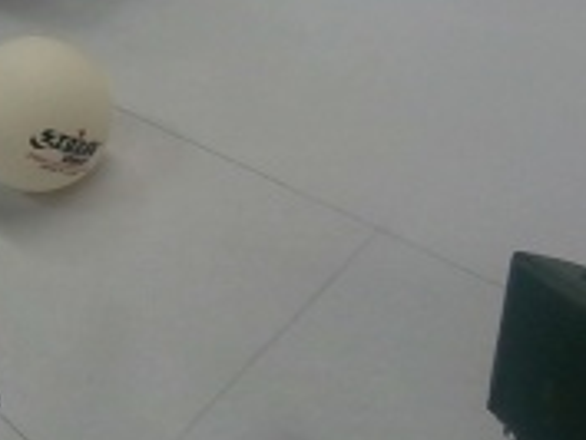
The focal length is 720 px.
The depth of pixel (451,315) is 0.162m.
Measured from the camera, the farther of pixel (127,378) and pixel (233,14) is pixel (233,14).
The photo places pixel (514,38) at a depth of 0.242m.
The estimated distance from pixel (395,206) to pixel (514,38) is 0.087m.
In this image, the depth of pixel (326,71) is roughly 0.232m.
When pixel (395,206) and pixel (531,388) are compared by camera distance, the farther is pixel (395,206).
